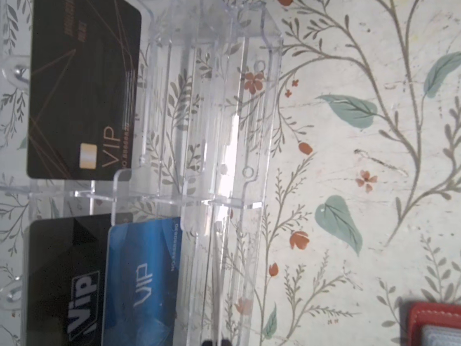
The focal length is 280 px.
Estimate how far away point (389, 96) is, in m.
0.154
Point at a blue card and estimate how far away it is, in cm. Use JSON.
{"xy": [139, 305], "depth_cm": 14.9}
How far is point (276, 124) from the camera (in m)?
0.176
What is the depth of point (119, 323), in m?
0.140
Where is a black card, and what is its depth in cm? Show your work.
Position in the image: (83, 66)
Edges: (31, 63), (137, 68)
Size in the image = sqrt((137 - 31)**2 + (68 - 63)**2) = 106 px
True size ~ 4.7 cm
Depth = focal length * true size / size in the image = 280 * 4.7 / 106 = 12.4 cm
